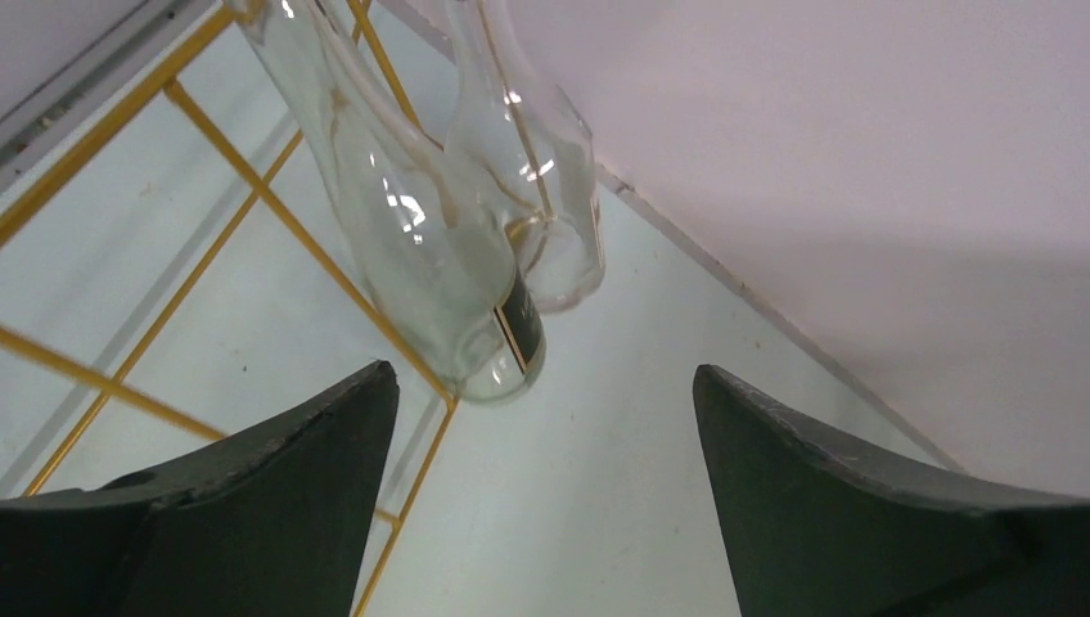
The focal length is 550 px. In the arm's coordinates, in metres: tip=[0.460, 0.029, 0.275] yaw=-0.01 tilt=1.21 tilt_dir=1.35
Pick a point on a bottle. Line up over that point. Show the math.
Bottle: pixel (516, 131)
Spot straight below the gripper: (353, 427)
Gap right in the picture ≈ 0.043 m
Gap up in the picture ≈ 0.151 m
Picture right, in the arm's axes = (cos(yaw), sin(yaw)) = (cos(-0.01), sin(-0.01)) = (1.000, -0.010)
Picture up, in the arm's axes = (-sin(yaw), cos(yaw)) = (0.010, 1.000)
Move = gap right × picture right + gap up × picture up = 0.043 × (1.000, -0.010) + 0.151 × (0.010, 1.000) = (0.045, 0.151) m
New position = tip + move = (0.460, 0.029) + (0.045, 0.151) = (0.505, 0.180) m
Distance to move = √(0.045² + 0.151²) = 0.158 m
Lined up already (within 0.02 m)? 0.158 ≥ 0.02, so no
